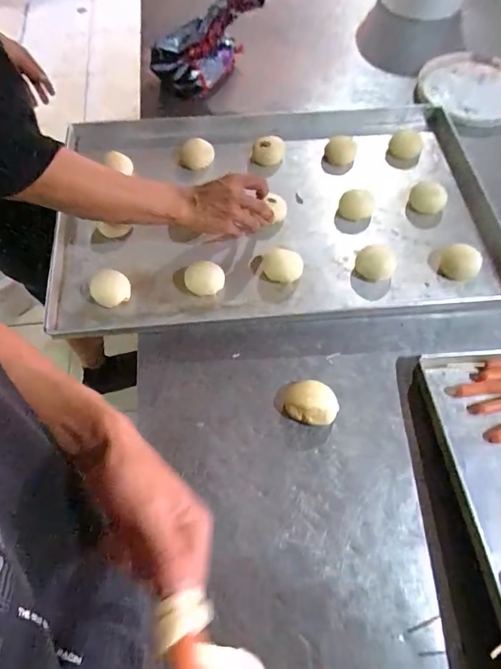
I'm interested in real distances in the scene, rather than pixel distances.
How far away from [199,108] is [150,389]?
0.650 metres

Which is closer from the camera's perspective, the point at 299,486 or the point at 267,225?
the point at 299,486

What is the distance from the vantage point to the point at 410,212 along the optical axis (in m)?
0.766

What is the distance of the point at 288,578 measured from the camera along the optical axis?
450 mm

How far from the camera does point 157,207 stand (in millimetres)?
593

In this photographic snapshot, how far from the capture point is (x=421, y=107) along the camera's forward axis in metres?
0.836

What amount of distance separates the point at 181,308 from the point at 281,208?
0.791 ft

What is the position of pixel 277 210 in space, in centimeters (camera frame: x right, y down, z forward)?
(4.2, -20.3, 70.2)

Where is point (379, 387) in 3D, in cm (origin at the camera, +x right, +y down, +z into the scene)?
(18.3, 7.8, 58.1)

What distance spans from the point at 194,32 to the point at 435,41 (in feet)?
1.980

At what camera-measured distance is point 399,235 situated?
70.2cm

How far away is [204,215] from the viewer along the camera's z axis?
2.031 feet

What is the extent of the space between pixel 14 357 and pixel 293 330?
0.384 metres

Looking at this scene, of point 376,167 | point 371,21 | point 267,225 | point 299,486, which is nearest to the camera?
point 299,486

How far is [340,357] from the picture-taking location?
1.962 feet

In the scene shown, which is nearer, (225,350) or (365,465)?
(365,465)

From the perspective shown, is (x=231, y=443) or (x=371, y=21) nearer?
(x=231, y=443)

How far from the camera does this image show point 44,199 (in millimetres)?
527

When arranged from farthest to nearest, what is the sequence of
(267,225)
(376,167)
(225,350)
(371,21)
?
(371,21), (376,167), (267,225), (225,350)

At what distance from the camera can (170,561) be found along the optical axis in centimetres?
24.2

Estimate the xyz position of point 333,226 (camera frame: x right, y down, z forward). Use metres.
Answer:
(0.141, -0.182, 0.727)

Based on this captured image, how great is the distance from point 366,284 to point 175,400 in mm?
347

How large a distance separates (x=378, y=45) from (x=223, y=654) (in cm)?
132.3
